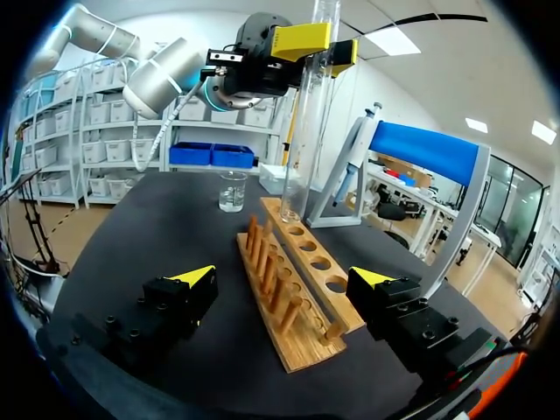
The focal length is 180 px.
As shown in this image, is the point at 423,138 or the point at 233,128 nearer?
the point at 423,138

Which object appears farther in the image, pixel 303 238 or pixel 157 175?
pixel 157 175

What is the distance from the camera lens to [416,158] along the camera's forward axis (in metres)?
0.233

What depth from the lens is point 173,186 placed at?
0.494 metres

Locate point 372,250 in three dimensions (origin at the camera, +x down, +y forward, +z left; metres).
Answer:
(0.101, 0.364, -0.194)

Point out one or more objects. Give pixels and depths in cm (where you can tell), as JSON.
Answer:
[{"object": "blue stand", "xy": [428, 148], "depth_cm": 21.4}, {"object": "rack", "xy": [301, 284], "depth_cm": 23.0}, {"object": "beaker", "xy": [232, 189]}, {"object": "pipette", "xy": [352, 157], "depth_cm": 32.0}]

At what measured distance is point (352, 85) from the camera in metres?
2.377

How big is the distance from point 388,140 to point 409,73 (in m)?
3.369

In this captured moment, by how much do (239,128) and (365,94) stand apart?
2337mm

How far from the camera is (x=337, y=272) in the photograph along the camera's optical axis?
0.160 meters

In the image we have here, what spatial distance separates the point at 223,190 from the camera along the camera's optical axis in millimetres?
396

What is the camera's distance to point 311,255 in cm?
18.2

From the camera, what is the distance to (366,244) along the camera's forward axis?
0.385 meters

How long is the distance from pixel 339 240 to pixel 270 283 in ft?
0.747

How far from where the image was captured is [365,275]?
0.090m

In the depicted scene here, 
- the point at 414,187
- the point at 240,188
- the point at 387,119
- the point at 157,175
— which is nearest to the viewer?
the point at 240,188

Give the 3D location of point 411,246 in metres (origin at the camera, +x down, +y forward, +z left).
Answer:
(0.409, 1.467, -1.257)

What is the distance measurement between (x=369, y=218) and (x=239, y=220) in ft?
8.784
